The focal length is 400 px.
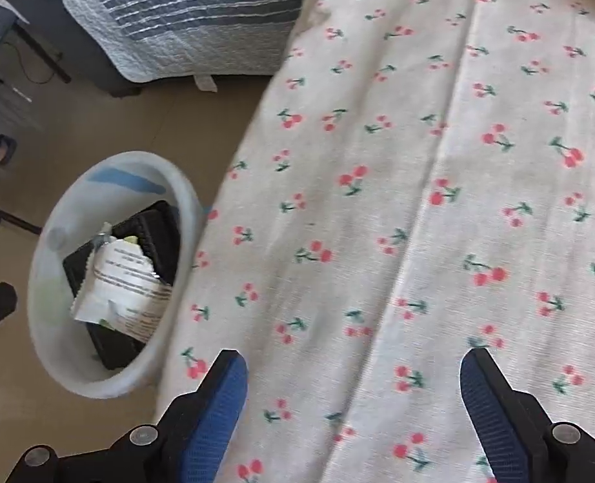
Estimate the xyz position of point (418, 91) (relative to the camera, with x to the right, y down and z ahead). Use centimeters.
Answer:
(6.4, -8.2, 19.9)

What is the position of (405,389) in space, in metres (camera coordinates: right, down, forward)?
(0.043, 0.062, 0.152)

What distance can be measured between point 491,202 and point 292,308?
0.343 ft

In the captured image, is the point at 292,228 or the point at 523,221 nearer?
the point at 523,221

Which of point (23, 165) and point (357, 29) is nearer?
point (357, 29)

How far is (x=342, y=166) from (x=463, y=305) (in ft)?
0.307

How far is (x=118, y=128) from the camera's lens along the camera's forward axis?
85.6 centimetres

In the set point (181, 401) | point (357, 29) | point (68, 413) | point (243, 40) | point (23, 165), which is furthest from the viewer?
point (23, 165)

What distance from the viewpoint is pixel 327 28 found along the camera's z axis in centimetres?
24.9

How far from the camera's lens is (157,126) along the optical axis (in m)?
0.791

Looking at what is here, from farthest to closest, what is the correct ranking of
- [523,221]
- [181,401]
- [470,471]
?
[523,221], [470,471], [181,401]

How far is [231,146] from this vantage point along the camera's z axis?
68.3 centimetres

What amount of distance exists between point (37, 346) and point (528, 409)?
330 mm

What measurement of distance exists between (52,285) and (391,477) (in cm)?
31.4

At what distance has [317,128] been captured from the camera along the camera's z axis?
0.220m

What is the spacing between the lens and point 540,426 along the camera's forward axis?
0.067 meters

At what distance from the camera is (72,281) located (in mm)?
295

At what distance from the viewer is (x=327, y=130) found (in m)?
0.217

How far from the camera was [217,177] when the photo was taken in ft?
2.199

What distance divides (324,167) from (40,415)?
2.805 feet

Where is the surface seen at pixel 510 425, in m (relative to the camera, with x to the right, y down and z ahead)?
(0.044, 0.040, 0.070)

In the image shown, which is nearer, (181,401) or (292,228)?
(181,401)

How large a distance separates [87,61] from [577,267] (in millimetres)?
944
